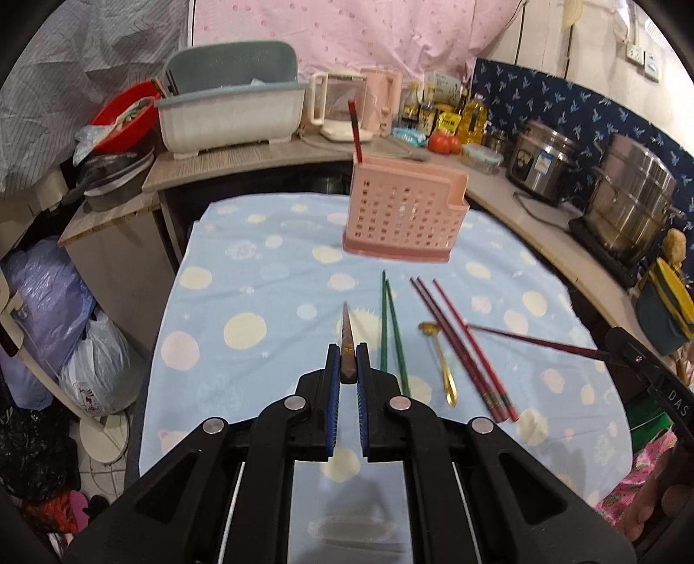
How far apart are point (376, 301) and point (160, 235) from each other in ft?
1.97

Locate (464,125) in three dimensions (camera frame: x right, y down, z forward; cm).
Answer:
(47.2, -63.0, 87.0)

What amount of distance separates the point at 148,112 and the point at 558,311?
3.471ft

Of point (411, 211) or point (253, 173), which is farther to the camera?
point (253, 173)

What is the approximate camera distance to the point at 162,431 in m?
0.18

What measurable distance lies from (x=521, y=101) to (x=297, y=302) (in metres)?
1.29

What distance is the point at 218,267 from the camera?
360 millimetres

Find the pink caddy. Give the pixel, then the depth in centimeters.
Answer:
[406,217], 37.8 centimeters

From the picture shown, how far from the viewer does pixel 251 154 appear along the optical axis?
1.883ft

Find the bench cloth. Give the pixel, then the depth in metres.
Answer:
(269, 278), 0.359 metres

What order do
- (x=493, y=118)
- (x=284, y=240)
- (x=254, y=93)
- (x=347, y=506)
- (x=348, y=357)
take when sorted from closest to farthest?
(x=348, y=357) < (x=347, y=506) < (x=284, y=240) < (x=254, y=93) < (x=493, y=118)

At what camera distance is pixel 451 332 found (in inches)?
12.67

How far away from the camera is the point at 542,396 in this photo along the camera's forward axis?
255mm

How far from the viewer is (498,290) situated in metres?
0.40

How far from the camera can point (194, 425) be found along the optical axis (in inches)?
7.83

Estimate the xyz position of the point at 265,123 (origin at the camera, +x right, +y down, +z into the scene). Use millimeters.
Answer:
(-212, -409, 580)

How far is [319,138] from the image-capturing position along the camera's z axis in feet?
2.37

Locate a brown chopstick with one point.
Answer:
(346, 343)

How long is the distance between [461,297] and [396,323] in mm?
124

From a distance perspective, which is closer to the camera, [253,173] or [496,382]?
[496,382]
